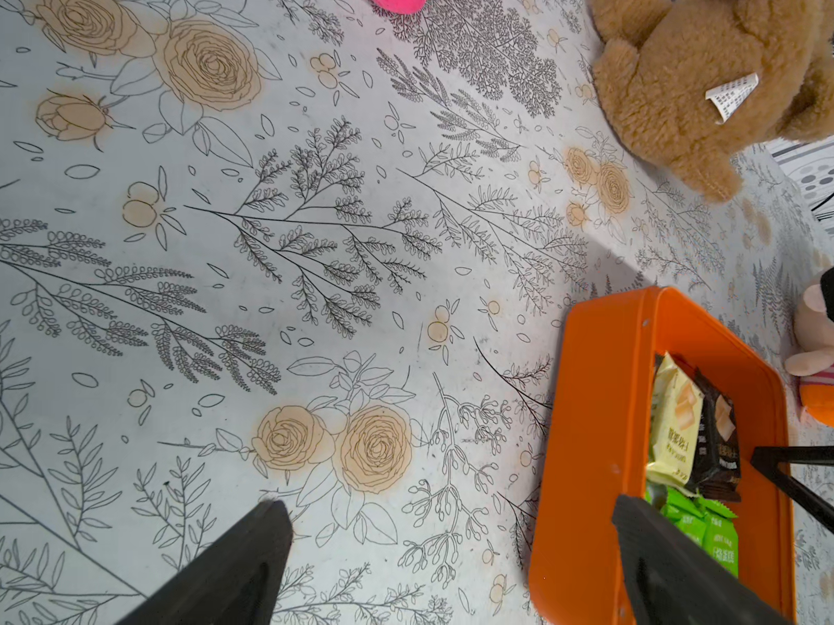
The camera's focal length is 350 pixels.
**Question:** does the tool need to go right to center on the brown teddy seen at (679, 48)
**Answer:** Yes.

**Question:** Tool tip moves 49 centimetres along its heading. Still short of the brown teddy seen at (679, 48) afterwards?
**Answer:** No.

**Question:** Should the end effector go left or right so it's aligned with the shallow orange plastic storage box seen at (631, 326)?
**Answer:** Right.

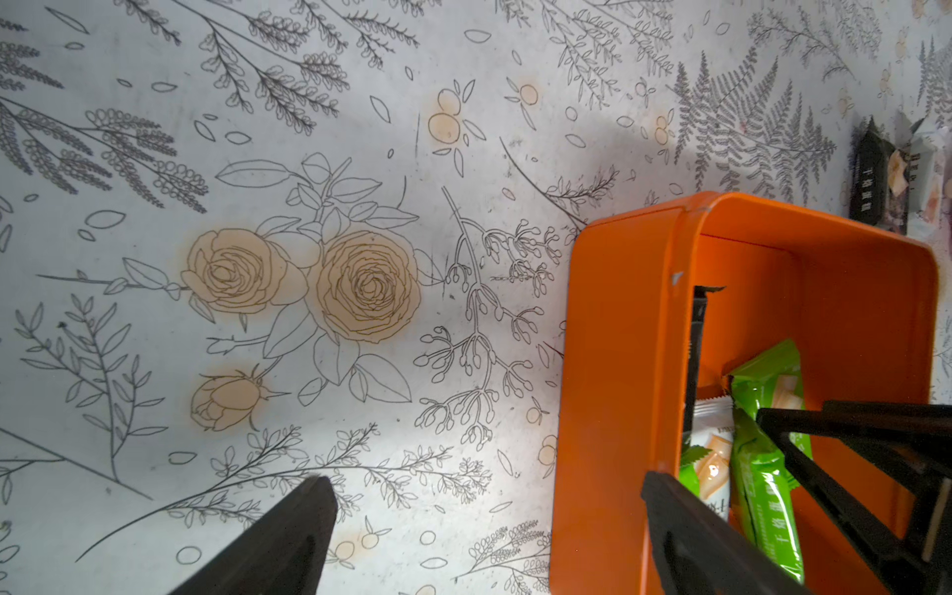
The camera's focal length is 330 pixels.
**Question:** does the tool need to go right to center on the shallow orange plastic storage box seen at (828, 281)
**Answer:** Yes.

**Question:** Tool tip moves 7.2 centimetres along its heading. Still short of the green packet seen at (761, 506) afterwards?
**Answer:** No.

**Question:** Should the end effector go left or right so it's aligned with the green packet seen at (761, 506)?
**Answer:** Right.

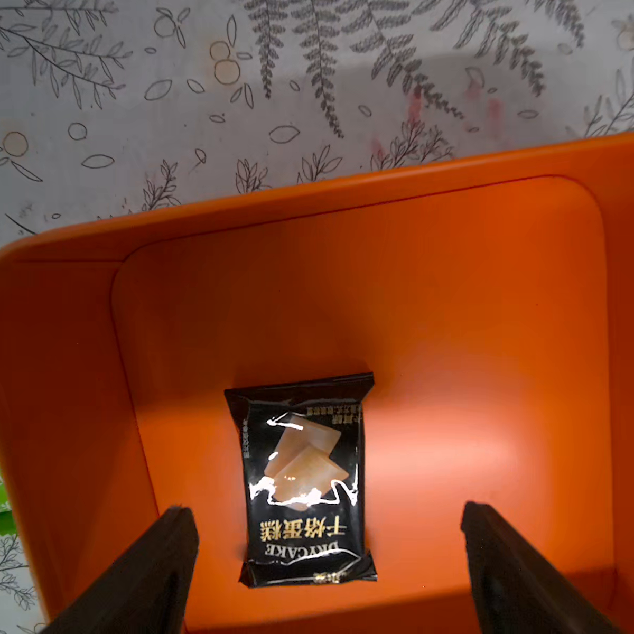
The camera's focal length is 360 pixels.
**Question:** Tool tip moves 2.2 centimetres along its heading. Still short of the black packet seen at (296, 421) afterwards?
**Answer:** Yes.

